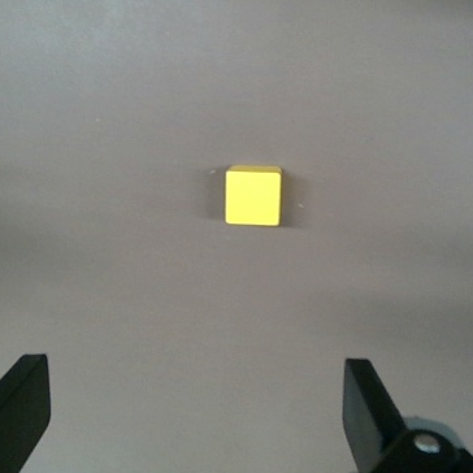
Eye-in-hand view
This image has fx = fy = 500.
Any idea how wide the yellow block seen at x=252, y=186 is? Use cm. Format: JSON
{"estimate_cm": 5.1}
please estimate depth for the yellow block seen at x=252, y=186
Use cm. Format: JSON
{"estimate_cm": 48.4}
